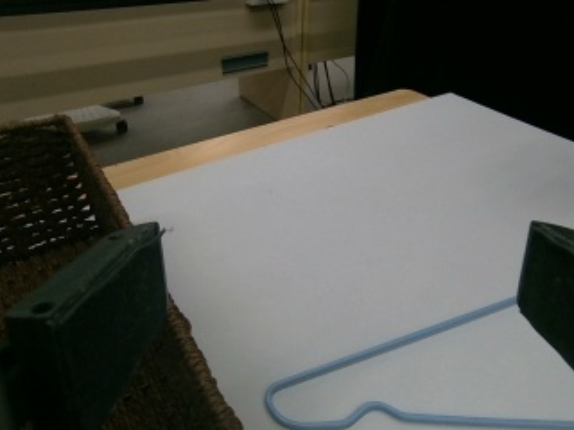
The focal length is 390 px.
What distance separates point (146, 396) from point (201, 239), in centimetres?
Around 15.5 centimetres.
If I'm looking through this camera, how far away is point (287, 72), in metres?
Roughly 1.734 metres from the viewpoint.
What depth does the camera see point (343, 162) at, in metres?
The depth is 0.492 metres.
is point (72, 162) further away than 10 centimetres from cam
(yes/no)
yes
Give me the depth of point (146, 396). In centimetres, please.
Depth: 25.0 centimetres.
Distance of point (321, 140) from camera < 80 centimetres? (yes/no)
yes
